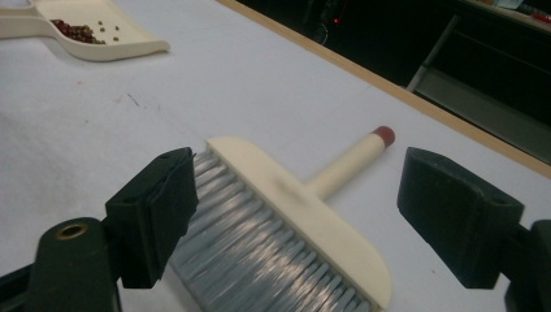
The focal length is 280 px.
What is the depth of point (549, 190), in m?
0.32
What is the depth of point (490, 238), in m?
0.07
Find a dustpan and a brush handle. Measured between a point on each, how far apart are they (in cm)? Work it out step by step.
Dustpan: at (25, 22), depth ≈ 30.0 cm
Brush handle: at (339, 172), depth ≈ 23.4 cm
Offset across the image ≈ 35.5 cm
Depth offset = 30.0 − 23.4 = 6.6 cm
Distance = √(offset across the image² + depth offset²) = √(35.5² + 6.6²) = 36.1 cm
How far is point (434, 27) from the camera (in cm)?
139.1
